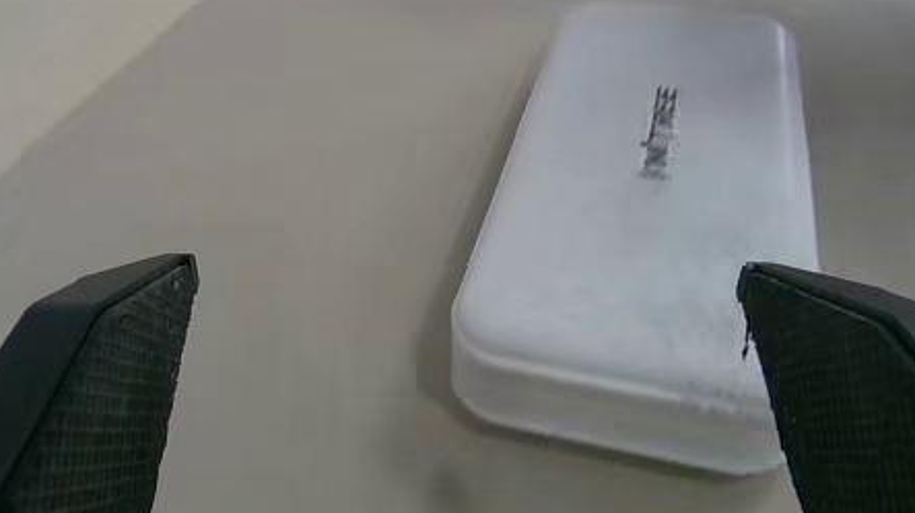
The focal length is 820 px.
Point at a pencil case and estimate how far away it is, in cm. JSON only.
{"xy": [644, 233], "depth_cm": 21.1}
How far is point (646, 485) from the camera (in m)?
0.194
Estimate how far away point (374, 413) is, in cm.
21.4
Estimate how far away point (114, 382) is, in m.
0.076
